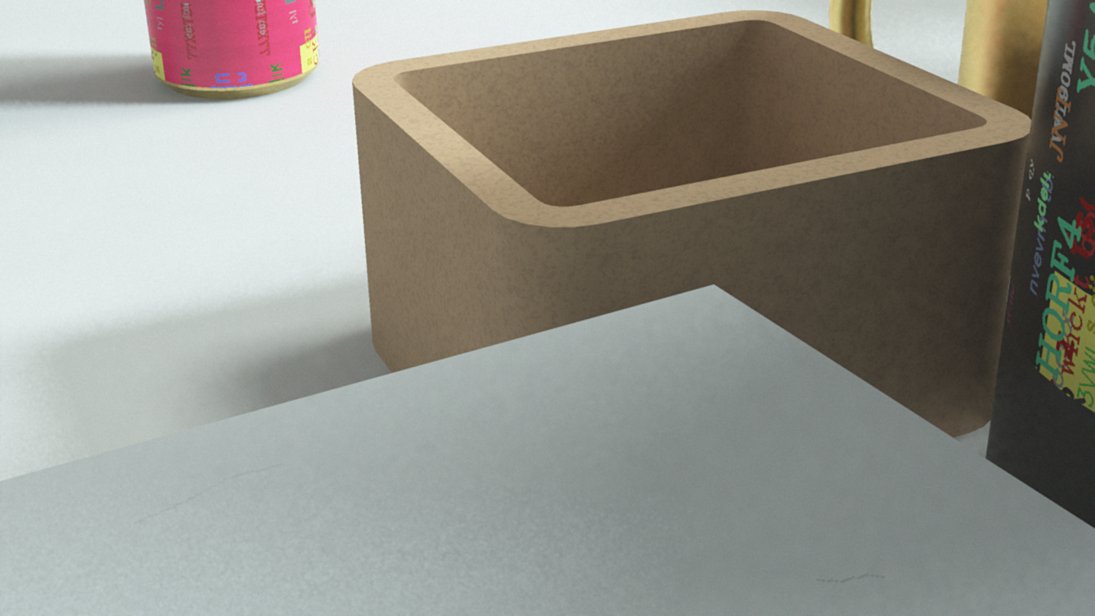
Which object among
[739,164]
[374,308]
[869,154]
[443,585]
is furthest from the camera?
[739,164]

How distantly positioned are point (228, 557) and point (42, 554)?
2.0 centimetres

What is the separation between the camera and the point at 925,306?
0.26m

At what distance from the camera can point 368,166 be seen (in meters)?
0.29

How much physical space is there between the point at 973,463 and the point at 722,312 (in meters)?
0.05

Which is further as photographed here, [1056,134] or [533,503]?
[1056,134]

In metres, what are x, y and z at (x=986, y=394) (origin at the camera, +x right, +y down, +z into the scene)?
(0.082, 0.016, 0.276)

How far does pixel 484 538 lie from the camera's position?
0.16 m

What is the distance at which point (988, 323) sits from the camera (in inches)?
10.53

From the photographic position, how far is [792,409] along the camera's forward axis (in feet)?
0.60

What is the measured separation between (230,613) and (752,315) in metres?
0.09

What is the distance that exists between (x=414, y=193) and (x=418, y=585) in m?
0.12

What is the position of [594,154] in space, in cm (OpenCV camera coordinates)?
(1.0, -3.3, 31.8)

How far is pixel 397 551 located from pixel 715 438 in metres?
0.04

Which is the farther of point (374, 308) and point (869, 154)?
point (374, 308)

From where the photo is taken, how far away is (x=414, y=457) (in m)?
0.17

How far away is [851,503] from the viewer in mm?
164

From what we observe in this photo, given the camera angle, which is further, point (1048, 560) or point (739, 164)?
point (739, 164)

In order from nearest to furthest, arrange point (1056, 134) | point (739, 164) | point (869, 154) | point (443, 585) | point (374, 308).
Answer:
1. point (443, 585)
2. point (1056, 134)
3. point (869, 154)
4. point (374, 308)
5. point (739, 164)

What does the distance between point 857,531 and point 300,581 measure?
0.196ft

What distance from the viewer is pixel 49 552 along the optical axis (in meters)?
0.16

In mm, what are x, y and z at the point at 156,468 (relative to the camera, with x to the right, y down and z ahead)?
(-46, 19, 173)

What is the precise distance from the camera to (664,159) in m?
0.33
